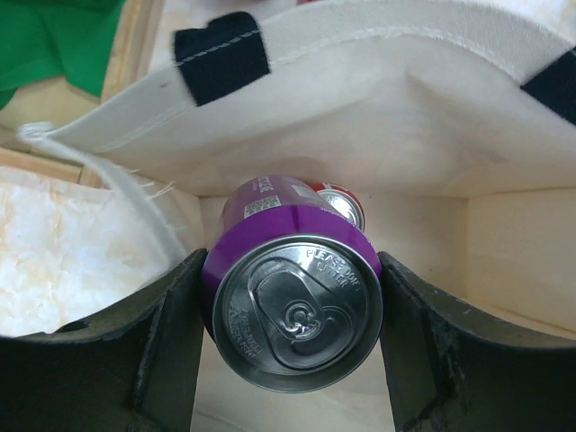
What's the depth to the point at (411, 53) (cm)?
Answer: 17.9
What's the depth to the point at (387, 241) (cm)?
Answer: 38.7
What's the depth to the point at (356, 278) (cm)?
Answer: 10.8
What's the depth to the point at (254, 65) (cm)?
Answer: 15.6
